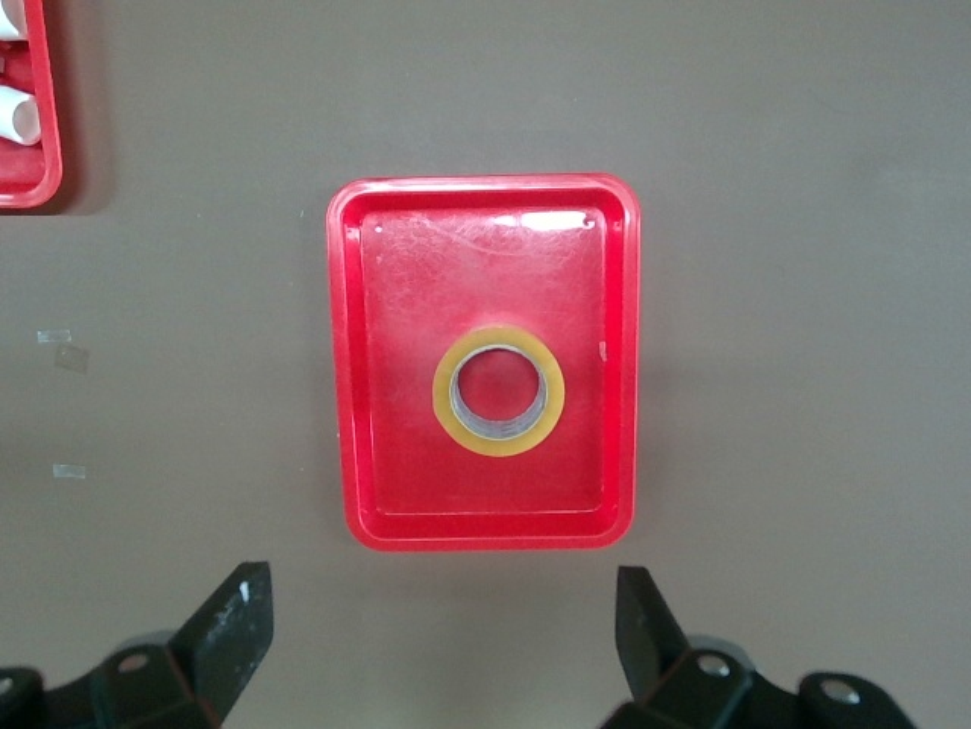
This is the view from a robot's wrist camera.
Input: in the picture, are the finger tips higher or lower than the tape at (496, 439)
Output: Lower.
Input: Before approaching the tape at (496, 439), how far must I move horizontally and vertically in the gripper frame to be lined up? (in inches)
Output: Right: 0.8 in, down: 1.7 in.
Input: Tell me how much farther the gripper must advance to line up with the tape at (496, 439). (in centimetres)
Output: 34.0 cm.
